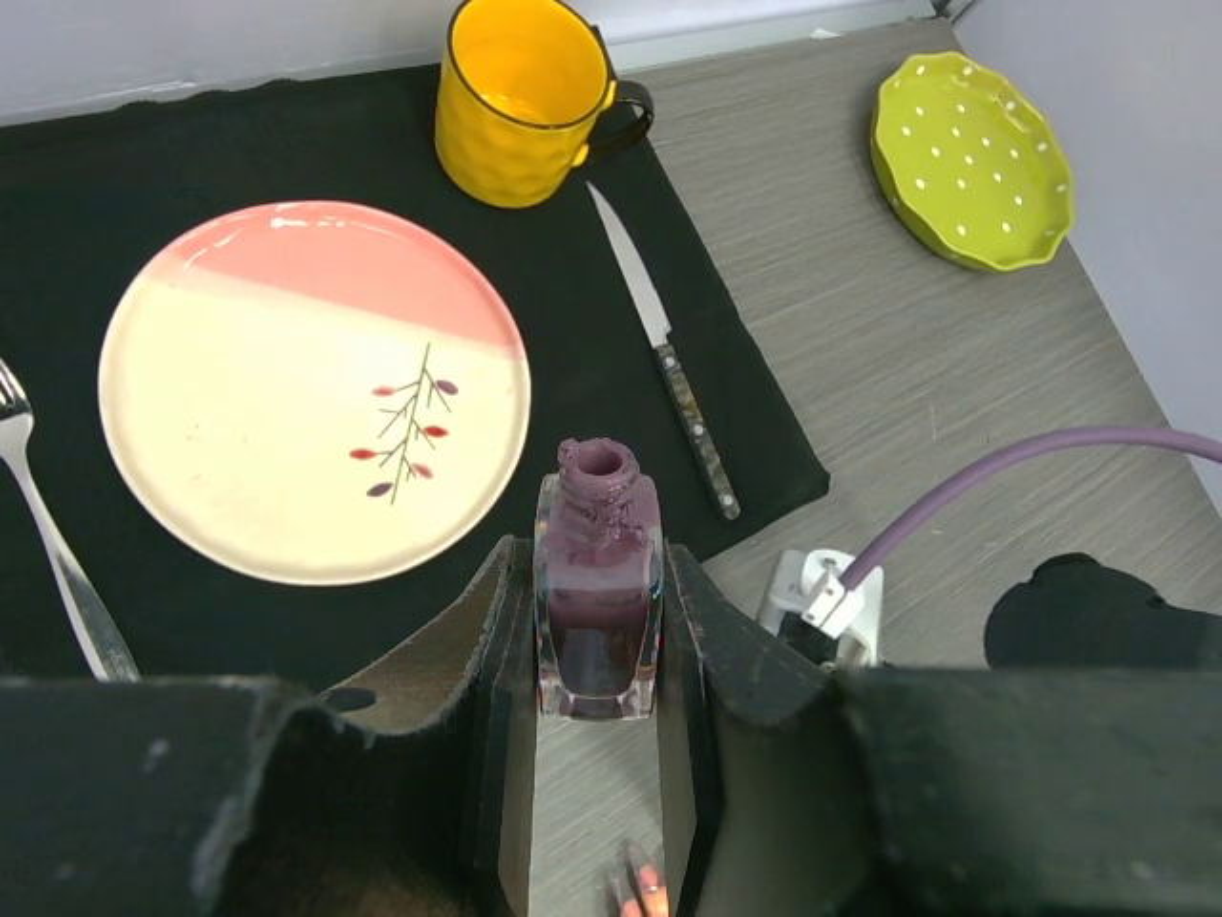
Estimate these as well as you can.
<question>Would the gripper need to open less wide for the uncapped purple polish bottle at <598, 593> than for the pink-and-cream plate at <308, 381>? Format: JSON</question>
<answer>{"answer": "yes"}</answer>
<question>Would the NumPy slice img[:, :img.shape[1] // 2] include the pink-and-cream plate at <308, 381>? Format: JSON</question>
<answer>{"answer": "yes"}</answer>
<question>With y measured downward from the top of the image, whose center has the higher y number, the yellow mug or the uncapped purple polish bottle at <598, 593>? Format: JSON</question>
<answer>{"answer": "the uncapped purple polish bottle"}</answer>
<question>Sweeping your eyes across from the left edge, would the green dotted plate at <969, 130> be seen after or before the midpoint? Format: JSON</question>
<answer>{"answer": "after"}</answer>
